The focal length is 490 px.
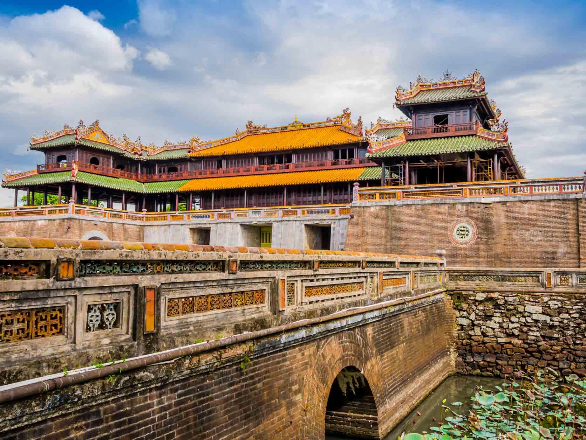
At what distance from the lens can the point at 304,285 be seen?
7835mm

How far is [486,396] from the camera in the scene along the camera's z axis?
13.1m

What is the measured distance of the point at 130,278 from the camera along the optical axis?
4.80 metres

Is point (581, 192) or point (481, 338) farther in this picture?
point (581, 192)

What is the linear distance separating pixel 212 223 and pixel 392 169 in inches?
449

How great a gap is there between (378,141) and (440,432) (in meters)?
18.5

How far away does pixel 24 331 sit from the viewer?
156 inches

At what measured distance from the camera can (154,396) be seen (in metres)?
4.79

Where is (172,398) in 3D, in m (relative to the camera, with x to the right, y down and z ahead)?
(-1.21, 1.80, 4.99)

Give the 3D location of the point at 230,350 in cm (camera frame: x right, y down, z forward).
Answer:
(-74, 154, 585)

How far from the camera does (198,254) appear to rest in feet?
18.5

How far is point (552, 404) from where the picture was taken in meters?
13.1

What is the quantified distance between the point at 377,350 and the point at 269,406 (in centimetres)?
447

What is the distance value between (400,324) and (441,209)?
11.4 meters

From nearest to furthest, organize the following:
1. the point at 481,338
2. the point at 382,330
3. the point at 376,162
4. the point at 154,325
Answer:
the point at 154,325, the point at 382,330, the point at 481,338, the point at 376,162

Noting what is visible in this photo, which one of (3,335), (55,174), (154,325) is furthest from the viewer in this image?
(55,174)

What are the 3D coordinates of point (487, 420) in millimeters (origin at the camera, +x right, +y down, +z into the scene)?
(4784, 4912, 12059)

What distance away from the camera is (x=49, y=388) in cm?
380

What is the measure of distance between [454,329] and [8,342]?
1581 centimetres

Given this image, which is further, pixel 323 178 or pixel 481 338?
pixel 323 178

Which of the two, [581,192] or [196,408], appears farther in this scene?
[581,192]

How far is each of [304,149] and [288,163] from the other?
1.59 m

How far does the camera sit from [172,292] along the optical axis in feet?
17.3
